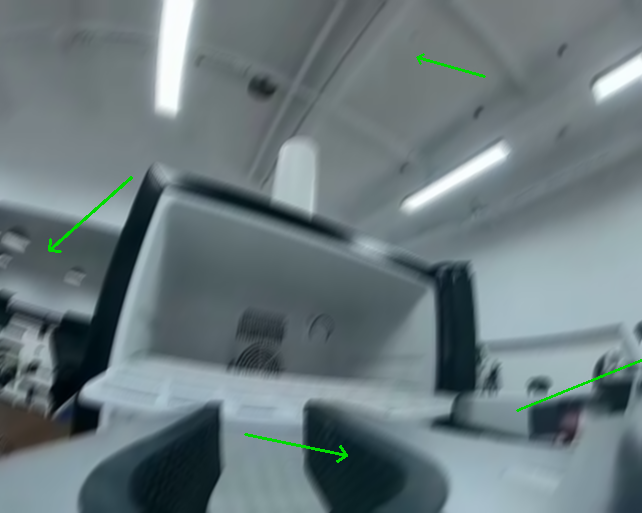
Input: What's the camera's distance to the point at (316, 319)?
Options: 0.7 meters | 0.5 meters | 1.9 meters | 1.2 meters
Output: 0.5 meters
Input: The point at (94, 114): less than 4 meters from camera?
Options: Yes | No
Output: Yes
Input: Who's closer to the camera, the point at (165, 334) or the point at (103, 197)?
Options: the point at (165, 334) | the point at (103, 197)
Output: the point at (165, 334)
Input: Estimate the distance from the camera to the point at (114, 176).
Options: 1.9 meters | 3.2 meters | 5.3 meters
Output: 1.9 meters
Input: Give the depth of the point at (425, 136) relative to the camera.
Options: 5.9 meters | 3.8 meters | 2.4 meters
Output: 2.4 meters
